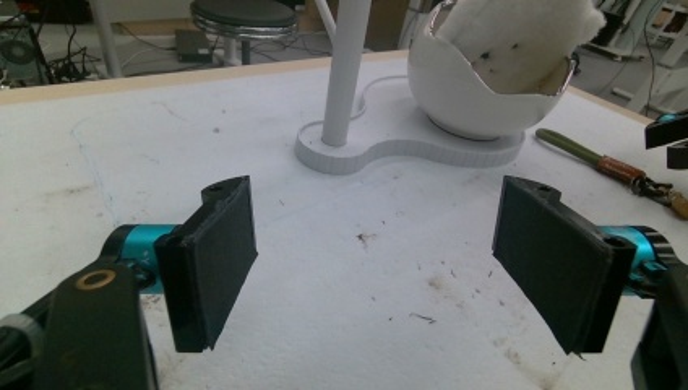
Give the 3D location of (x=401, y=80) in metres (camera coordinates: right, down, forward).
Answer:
(0.067, -0.134, 0.412)

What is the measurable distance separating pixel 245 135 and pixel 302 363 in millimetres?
194

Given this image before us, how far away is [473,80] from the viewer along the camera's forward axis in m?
0.26

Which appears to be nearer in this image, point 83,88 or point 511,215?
point 511,215

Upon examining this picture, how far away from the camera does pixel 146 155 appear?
0.819ft

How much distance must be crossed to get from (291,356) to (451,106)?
0.23 m

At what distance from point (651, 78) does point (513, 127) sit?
2652mm

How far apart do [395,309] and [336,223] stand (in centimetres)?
6.8

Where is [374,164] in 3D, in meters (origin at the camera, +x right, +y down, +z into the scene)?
(0.024, -0.025, 0.287)

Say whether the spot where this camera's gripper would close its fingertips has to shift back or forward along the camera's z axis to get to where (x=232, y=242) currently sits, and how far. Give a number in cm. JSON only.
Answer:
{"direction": "back", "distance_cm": 2.6}

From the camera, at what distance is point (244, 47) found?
1.13 meters

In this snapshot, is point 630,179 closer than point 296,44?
Yes

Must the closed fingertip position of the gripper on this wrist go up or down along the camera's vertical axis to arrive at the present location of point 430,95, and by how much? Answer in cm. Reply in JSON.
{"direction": "up", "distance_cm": 9.2}

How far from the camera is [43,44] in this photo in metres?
1.75

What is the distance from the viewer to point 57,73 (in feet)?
4.95

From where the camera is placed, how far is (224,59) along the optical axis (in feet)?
6.18

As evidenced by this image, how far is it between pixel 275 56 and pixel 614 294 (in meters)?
2.31

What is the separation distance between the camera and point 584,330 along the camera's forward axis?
0.07 m

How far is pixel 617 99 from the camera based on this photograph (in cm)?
267.5

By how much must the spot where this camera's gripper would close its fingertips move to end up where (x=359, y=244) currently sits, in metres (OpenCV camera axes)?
(0.000, 0.023, 0.103)

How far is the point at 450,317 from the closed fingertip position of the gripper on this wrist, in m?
0.10

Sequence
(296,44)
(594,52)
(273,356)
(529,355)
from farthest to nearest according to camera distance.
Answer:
(594,52)
(296,44)
(529,355)
(273,356)

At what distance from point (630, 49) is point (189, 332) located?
4698mm

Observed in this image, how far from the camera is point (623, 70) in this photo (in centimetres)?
327.2

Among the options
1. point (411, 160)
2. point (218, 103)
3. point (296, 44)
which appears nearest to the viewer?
point (411, 160)

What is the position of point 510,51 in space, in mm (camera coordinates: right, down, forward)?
(139, -121, 294)

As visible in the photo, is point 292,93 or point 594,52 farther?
point 594,52
